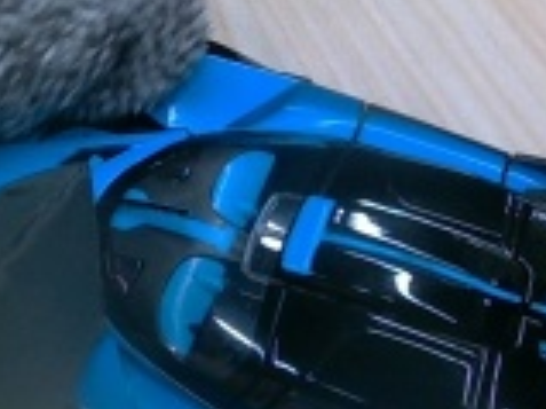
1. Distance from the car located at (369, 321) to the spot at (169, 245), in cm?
3.1 cm
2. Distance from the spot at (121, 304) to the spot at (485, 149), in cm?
6.1 cm
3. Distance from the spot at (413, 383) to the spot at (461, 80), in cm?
8.2 cm
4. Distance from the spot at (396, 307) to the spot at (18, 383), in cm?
4.6 cm
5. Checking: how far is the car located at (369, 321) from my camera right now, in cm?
9.6 cm
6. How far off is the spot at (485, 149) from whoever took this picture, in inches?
4.6 in
